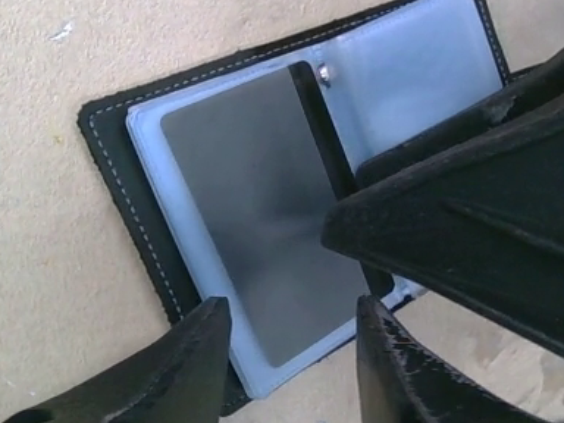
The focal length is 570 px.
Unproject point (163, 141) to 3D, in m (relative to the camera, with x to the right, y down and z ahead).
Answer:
(-0.033, -0.020, 0.164)

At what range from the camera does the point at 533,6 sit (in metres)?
0.23

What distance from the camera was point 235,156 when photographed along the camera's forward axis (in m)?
0.17

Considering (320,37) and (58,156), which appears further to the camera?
(320,37)

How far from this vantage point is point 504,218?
0.450ft

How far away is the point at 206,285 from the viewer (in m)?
0.17

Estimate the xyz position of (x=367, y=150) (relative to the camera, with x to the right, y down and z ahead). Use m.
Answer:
(0.029, -0.020, 0.190)

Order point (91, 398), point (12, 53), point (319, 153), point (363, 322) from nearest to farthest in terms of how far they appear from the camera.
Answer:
point (91, 398)
point (363, 322)
point (12, 53)
point (319, 153)

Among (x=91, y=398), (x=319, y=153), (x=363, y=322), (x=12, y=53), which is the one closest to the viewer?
(x=91, y=398)

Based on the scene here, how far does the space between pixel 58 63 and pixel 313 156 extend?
0.260 feet

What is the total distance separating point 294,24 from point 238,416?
131 millimetres

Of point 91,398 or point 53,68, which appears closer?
point 91,398

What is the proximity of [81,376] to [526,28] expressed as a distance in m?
0.21

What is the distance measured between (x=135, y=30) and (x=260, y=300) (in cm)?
8.9

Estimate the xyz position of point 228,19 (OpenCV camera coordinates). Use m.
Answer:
(-0.017, -0.060, 0.181)

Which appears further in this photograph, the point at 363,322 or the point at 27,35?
the point at 27,35

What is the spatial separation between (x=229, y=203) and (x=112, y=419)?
0.345ft

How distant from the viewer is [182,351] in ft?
0.34

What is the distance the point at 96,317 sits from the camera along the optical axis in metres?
0.17

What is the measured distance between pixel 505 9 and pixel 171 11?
137 mm

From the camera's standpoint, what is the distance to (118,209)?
6.67 inches

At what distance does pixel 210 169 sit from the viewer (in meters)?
0.17

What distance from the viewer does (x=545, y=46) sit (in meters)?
0.24
